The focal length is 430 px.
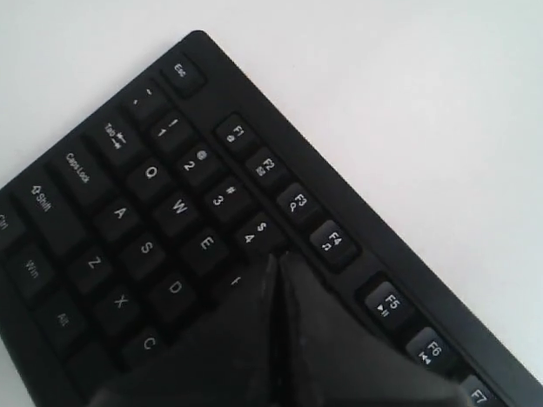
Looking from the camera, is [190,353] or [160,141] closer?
[190,353]

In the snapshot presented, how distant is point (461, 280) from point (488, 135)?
0.062 m

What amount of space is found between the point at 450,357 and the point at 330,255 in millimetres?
49

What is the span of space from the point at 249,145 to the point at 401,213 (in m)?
0.067

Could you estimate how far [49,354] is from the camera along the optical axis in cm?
16.3

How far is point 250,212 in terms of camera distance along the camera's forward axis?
159 millimetres

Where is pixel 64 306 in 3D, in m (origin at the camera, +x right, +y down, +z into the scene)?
(-0.077, 0.038, 0.163)

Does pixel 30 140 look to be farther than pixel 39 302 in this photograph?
Yes

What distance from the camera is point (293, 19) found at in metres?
0.199

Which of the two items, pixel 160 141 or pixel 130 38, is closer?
pixel 160 141

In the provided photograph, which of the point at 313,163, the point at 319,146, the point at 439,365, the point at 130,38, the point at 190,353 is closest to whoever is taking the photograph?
the point at 190,353

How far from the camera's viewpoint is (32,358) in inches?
6.47

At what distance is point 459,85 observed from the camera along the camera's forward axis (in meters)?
0.184

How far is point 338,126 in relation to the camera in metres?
0.185

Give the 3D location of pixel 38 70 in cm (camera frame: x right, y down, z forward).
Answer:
(-11.2, -6.4, 20.6)

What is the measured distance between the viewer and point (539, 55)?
18.6cm

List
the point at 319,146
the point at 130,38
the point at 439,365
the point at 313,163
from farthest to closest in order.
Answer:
1. the point at 130,38
2. the point at 319,146
3. the point at 313,163
4. the point at 439,365

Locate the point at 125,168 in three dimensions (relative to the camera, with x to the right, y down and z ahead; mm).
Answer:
(-58, -14, 170)

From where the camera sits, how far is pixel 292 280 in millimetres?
98

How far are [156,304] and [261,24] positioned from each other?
13.3 cm

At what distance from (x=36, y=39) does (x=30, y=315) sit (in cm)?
13.2

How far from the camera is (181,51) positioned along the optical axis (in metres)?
0.181

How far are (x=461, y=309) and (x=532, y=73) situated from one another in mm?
110
